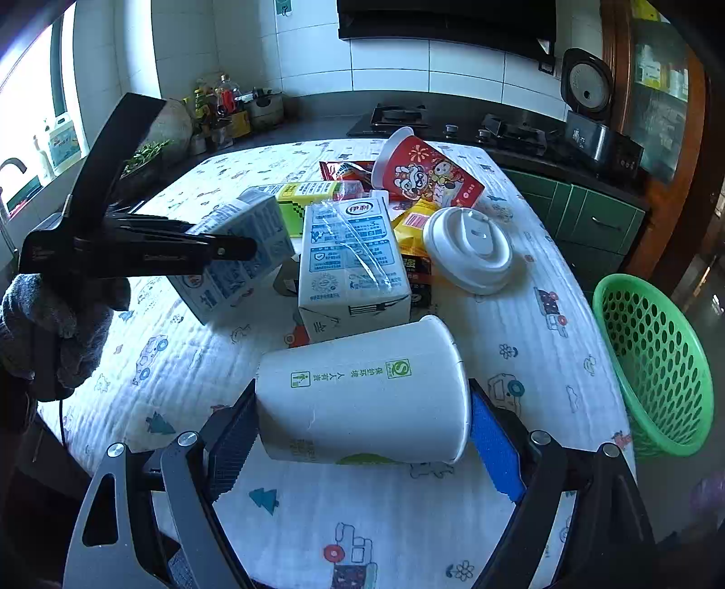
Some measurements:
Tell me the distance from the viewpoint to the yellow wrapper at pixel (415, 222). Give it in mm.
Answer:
250 mm.
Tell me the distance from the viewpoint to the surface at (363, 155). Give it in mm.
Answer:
498 mm.
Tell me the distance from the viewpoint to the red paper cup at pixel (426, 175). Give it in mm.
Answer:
269 mm.
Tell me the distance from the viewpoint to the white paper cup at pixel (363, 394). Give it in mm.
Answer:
97 mm.
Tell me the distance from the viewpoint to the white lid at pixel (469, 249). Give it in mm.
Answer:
220 mm.
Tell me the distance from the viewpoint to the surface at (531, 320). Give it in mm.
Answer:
203 mm.
